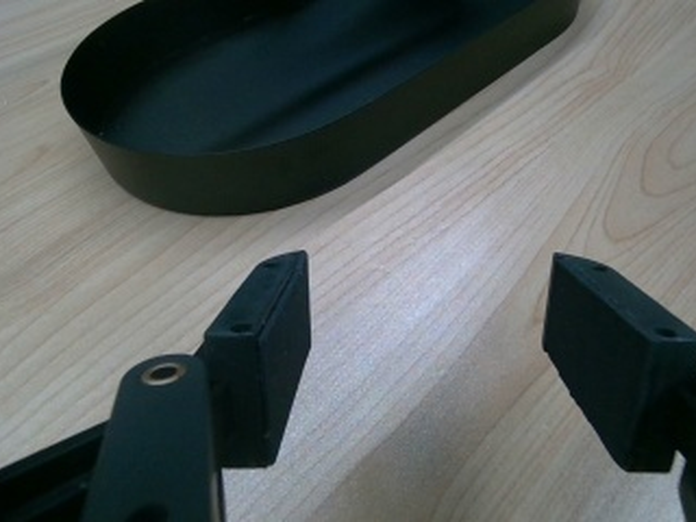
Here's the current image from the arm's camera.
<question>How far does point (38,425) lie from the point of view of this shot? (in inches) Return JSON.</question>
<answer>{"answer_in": 5.7}</answer>
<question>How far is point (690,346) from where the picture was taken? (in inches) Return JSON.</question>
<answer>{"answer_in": 2.5}</answer>
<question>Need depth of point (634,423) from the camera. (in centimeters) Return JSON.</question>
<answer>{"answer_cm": 6.9}</answer>
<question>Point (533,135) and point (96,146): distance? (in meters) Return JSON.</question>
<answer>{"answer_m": 0.177}</answer>
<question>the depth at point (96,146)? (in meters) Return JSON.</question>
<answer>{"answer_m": 0.186}</answer>
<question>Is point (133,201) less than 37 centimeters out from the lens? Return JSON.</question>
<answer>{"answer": true}</answer>
